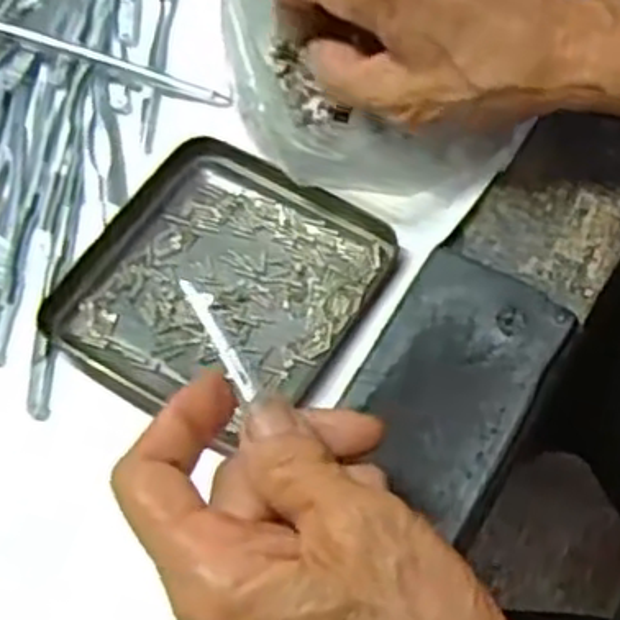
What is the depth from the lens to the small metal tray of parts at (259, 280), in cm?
34.1
